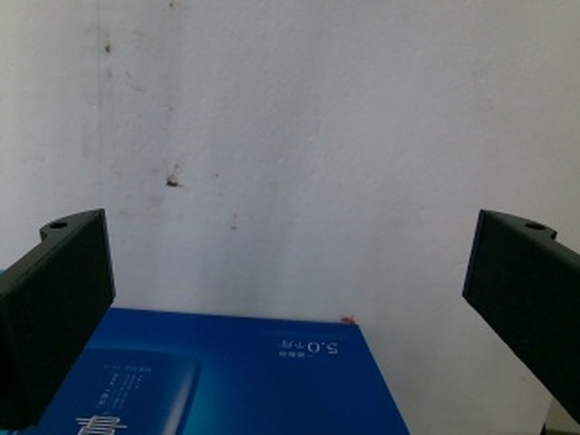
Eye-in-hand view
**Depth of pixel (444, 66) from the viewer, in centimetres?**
21.4 centimetres.

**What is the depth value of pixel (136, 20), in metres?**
0.192 metres.

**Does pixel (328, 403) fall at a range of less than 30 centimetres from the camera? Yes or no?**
Yes.

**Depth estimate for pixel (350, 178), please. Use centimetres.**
22.6 centimetres.

